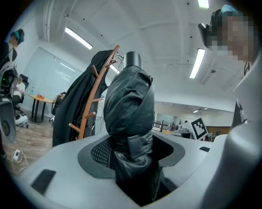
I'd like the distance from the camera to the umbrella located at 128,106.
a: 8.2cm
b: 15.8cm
a
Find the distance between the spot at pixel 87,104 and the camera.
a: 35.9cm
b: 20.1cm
a
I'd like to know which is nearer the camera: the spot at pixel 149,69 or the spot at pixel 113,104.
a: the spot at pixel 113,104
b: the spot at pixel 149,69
a
